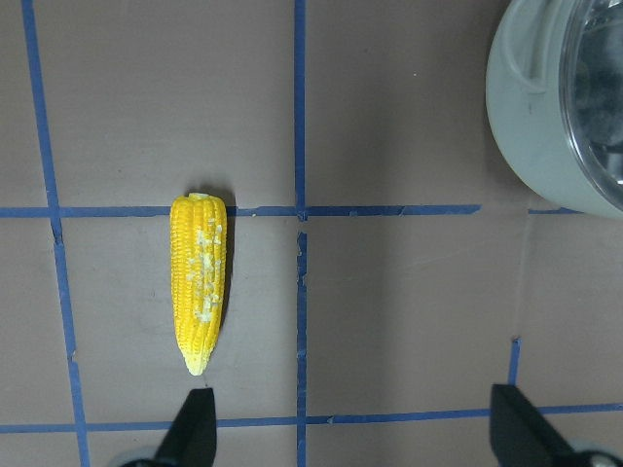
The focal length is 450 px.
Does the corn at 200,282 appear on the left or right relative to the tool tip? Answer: left
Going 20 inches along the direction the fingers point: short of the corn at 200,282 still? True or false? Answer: false
